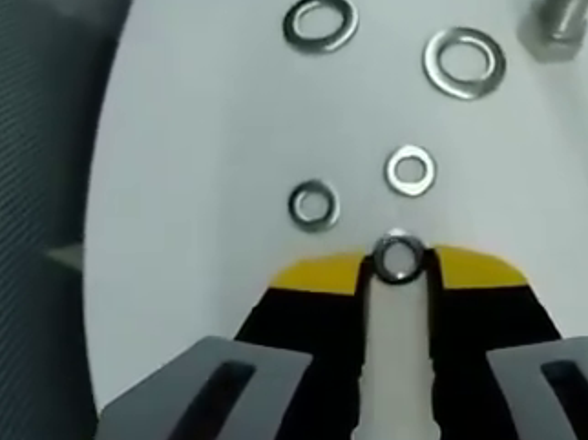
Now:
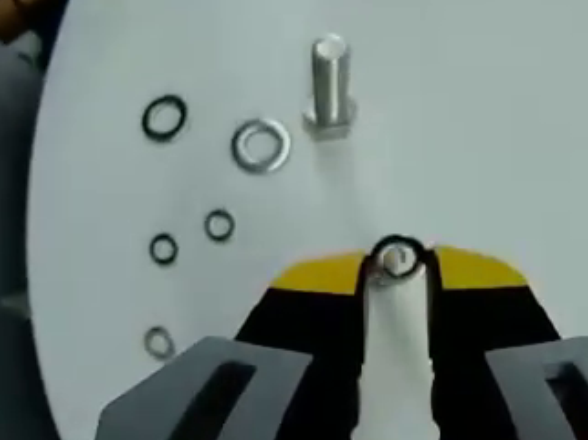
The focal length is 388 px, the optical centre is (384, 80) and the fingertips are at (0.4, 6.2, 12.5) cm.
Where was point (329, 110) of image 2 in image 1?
[561, 16]
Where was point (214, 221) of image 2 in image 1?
[400, 162]
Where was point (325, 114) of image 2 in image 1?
[557, 20]
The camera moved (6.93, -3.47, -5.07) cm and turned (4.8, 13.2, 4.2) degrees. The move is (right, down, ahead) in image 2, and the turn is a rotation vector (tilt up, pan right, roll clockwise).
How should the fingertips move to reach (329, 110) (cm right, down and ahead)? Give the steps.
Match in image 1: (561, 16)
Lens distortion: too large to triangulate
Estimated depth ~ 21.6 cm
Right of the camera = (x - centre x) * depth / focal length = (329 - 384) * 21.6 / 388 = -3.1 cm
Down from the camera = (y - centre y) * depth / focal length = (110 - 80) * 21.6 / 388 = 1.7 cm
From the fingertips = (right, down, depth) - fingertips = (-3.1, 1.7, 21.6) - (0.4, 6.2, 12.5) = (-3.5, -4.5, 9.1) cm
Would closing now pinch that exact spot? no
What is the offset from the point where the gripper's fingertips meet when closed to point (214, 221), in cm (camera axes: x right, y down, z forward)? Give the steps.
Match in image 1: (400, 162)
Lens distortion: too large to triangulate
Estimated depth ~ 19.0 cm
Right of the camera ~ -9.4 cm
Down from the camera ~ 7.9 cm
From the fingertips = (right, down, depth) - fingertips = (-9.4, 7.9, 19.0) - (0.4, 6.2, 12.5) = (-9.8, 1.7, 6.5) cm
Would closing now pinch that exact spot? no
